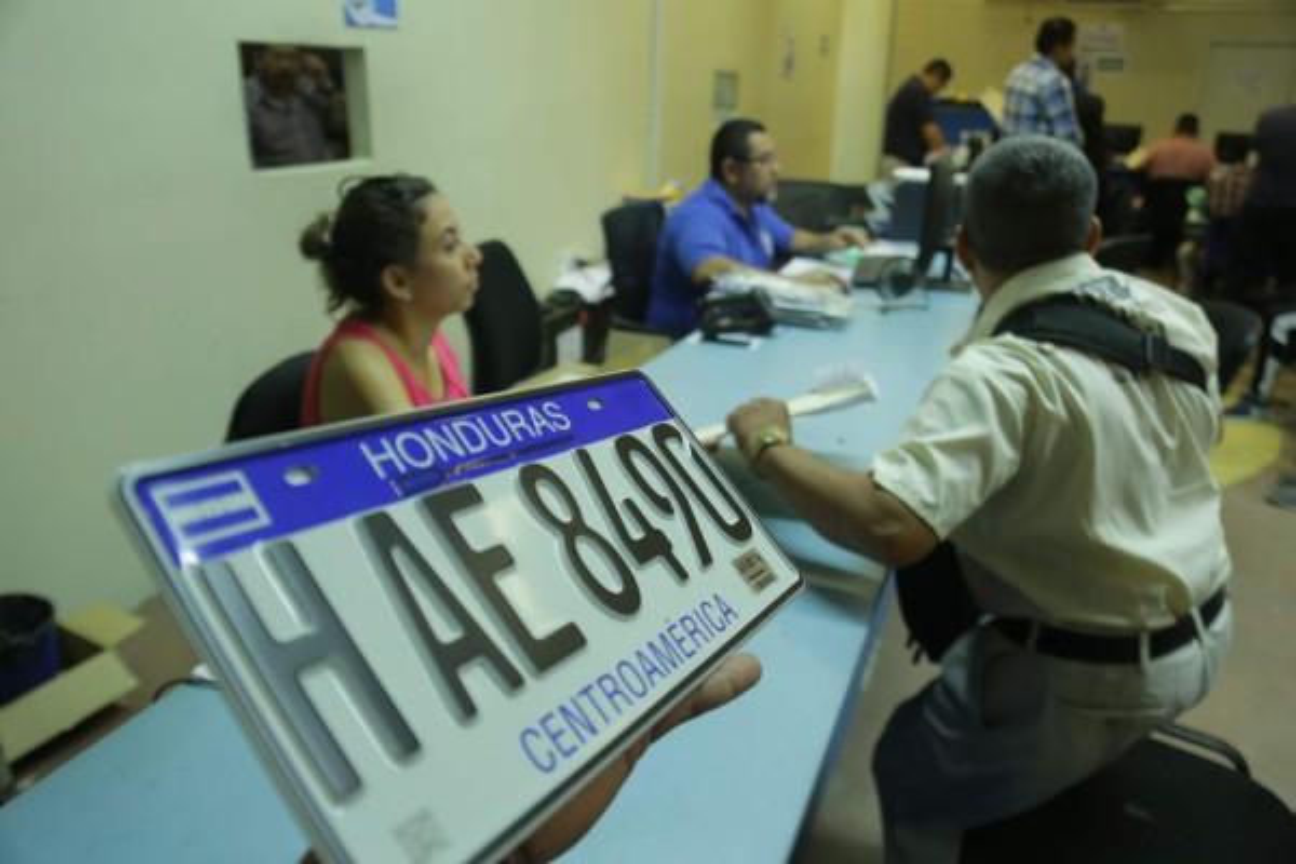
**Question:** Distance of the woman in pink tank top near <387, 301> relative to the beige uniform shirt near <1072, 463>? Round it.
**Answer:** 1.2 m.

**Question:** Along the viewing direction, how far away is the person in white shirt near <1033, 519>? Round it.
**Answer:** 1.7 m.

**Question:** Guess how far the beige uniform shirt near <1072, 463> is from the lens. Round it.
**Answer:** 1.6 m.

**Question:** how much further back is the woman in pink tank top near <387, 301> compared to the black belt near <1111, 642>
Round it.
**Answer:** 0.5 m.

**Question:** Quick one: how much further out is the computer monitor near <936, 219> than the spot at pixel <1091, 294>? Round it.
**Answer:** 1.7 m.

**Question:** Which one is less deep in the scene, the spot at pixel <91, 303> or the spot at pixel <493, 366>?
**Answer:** The spot at pixel <91, 303>.

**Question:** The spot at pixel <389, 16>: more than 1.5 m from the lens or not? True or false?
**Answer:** True.

